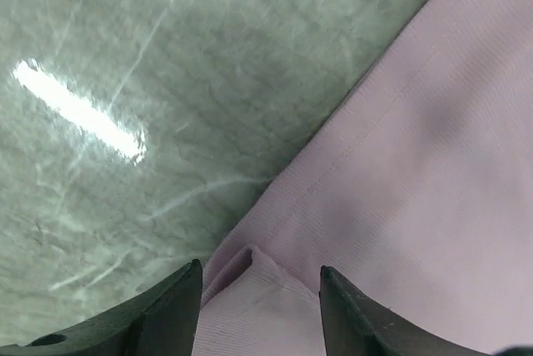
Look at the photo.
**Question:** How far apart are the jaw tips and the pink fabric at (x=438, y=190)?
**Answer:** My estimate: 93 millimetres.

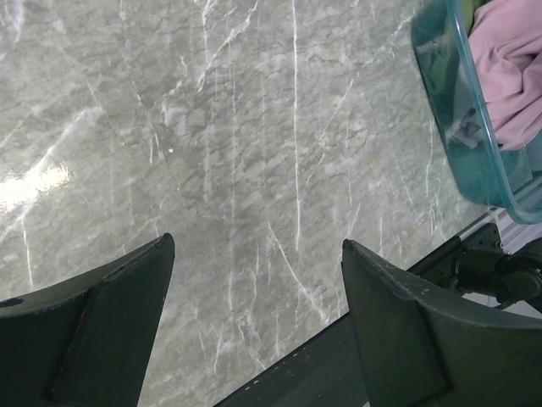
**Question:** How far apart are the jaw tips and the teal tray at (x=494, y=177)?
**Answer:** My estimate: 423 millimetres.

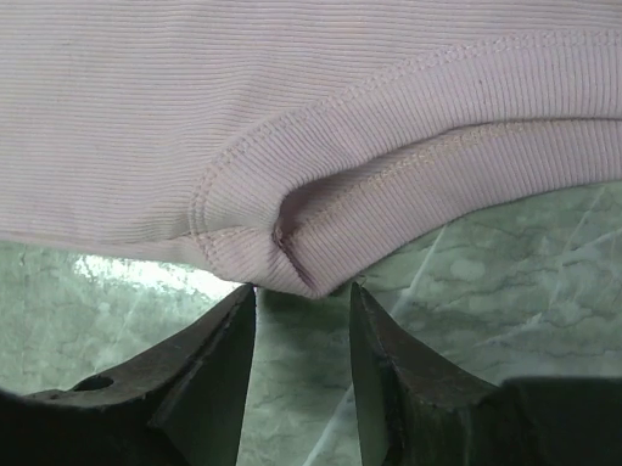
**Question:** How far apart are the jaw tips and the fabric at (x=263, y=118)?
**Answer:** My estimate: 57 millimetres.

